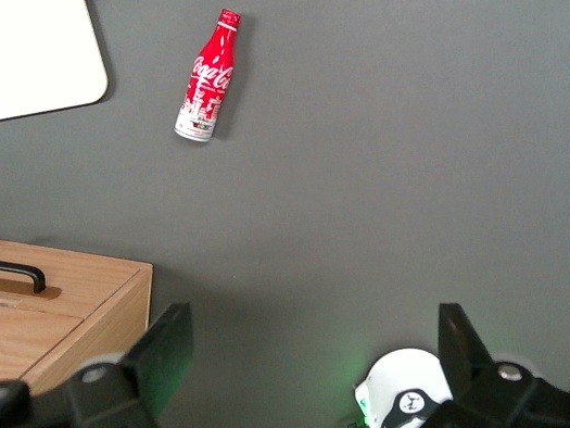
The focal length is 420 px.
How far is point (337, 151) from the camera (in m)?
0.656
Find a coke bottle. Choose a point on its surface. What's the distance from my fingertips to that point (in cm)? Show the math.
Where the fingertips would meet: at (311, 311), depth ≈ 15.5 cm
Coke bottle: at (207, 82), depth ≈ 57.8 cm
Forward = object depth − fingertip depth = 57.8 − 15.5 = 42.3 cm
Right of the fingertips ≈ -16.9 cm
Down from the fingertips ≈ -17.2 cm
Distance = √(forward² + right² + down²) = √(42.3² + (-16.9)² + (-17.2)²) = 48.7 cm
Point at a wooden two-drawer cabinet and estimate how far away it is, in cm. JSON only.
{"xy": [50, 310], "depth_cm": 53.3}
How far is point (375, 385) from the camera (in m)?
0.711
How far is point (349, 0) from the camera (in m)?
0.610
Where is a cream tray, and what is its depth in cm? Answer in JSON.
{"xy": [28, 15], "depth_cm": 60.5}
